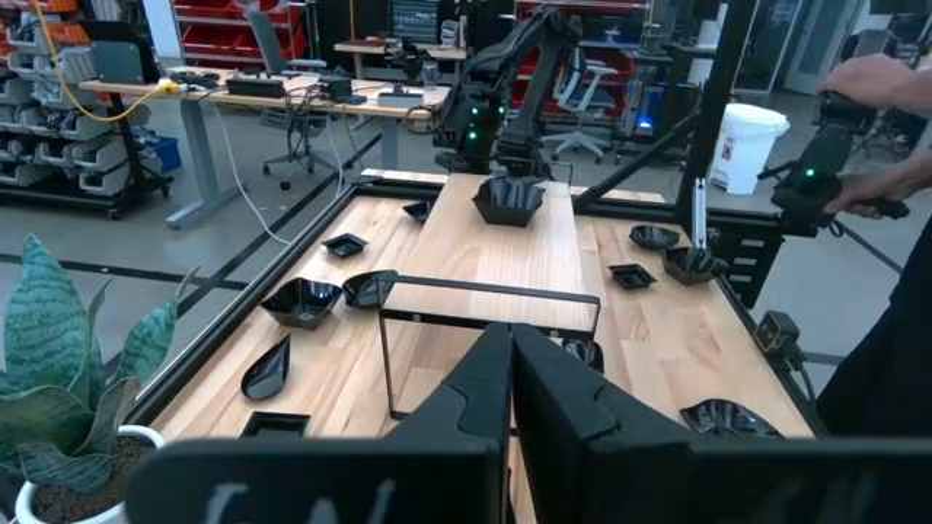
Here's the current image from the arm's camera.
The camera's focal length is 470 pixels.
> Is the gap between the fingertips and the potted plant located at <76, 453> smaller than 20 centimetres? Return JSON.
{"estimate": false}
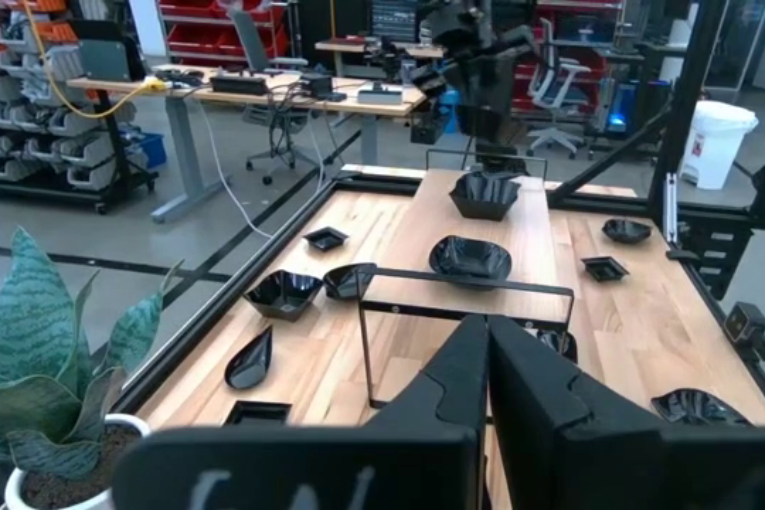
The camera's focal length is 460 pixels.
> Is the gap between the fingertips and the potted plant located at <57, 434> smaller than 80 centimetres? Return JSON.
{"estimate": true}
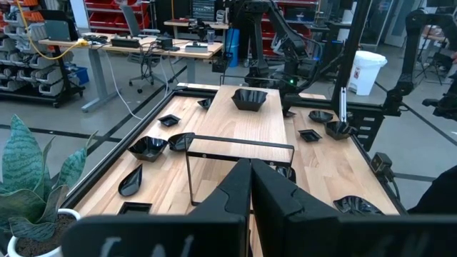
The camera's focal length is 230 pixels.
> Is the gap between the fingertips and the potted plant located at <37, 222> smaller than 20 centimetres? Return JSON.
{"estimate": false}
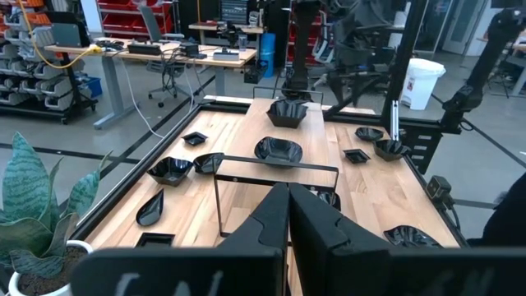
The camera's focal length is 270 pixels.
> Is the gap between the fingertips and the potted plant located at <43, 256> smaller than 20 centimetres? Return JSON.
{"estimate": false}
